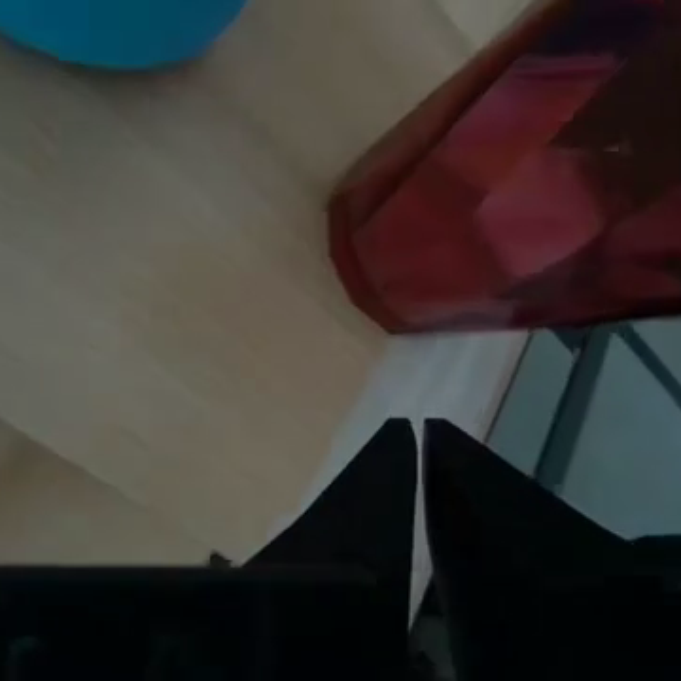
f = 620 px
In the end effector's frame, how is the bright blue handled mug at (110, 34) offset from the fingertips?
Left: 6.5cm, up: 7.4cm, forward: 4.8cm.
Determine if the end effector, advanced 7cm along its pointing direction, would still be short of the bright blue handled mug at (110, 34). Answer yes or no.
No.
